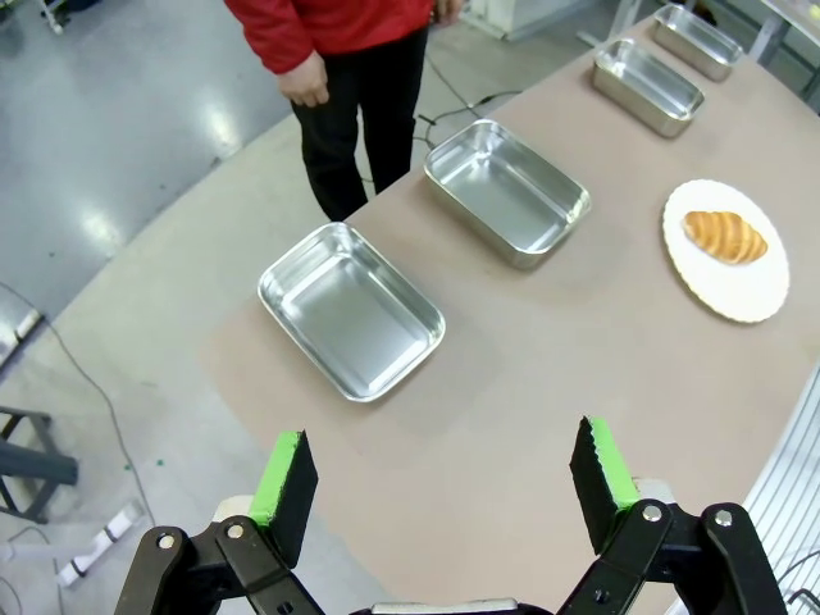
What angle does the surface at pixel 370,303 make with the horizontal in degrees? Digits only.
1
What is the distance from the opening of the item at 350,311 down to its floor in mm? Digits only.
52
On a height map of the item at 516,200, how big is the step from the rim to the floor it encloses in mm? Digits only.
52
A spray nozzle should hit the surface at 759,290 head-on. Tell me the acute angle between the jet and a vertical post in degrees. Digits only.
6
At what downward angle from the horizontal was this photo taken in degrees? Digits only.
68
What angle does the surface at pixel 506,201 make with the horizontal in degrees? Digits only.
1
